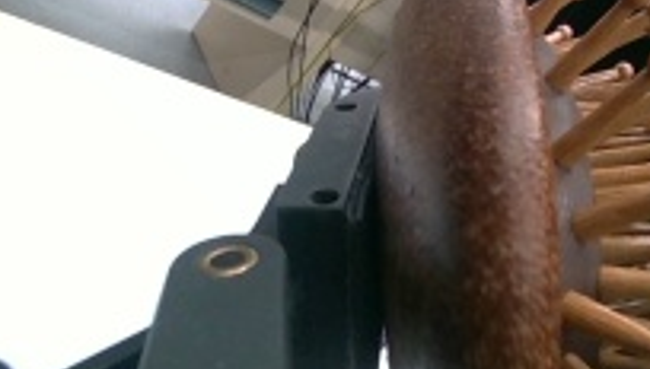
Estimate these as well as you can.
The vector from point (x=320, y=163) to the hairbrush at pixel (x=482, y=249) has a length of 0.030m.
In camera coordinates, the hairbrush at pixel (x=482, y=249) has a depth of 0.067m.
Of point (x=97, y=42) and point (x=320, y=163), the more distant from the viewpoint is point (x=97, y=42).
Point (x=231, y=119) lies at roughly 0.541m from the camera.
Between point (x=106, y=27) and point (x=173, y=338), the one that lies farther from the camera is point (x=106, y=27).
